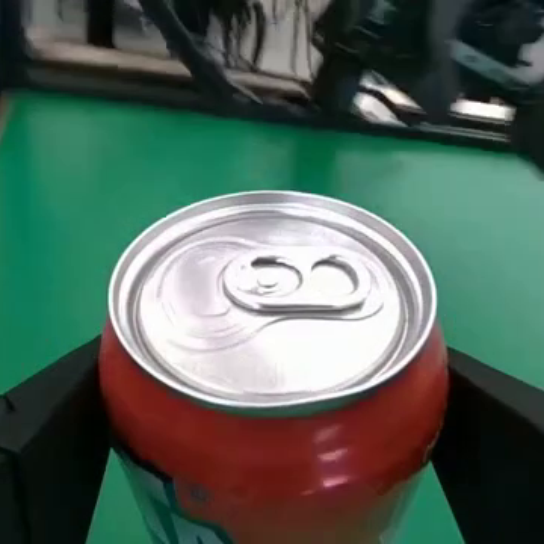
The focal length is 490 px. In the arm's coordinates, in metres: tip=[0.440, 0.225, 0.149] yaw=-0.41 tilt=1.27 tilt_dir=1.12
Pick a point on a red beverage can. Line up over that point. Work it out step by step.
Red beverage can: pixel (271, 340)
Spot straight below the gripper: (268, 356)
Error right in the picture ≈ -0.006 m
Error up in the picture ≈ -0.021 m (measured in the arm's xy plane; from this camera angle, the point appears above the landing spot)
Picture right, in the arm's axes = (cos(yaw), sin(yaw)) = (cos(-0.41), sin(-0.41)) = (0.917, -0.399)
Picture up, in the arm's axes = (-sin(yaw), cos(yaw)) = (0.399, 0.917)
Move = error right × picture right + error up × picture up = -0.006 × (0.917, -0.399) + (-0.021) × (0.399, 0.917) = (-0.014, -0.017) m
Goal = tip + move = (0.440, 0.225) + (-0.014, -0.017) = (0.426, 0.208) m
Length of the move = √((-0.014)² + (-0.017)²) = 0.022 m
Lined up to begin with (within 0.02 m)? 0.022 ≥ 0.02, so no
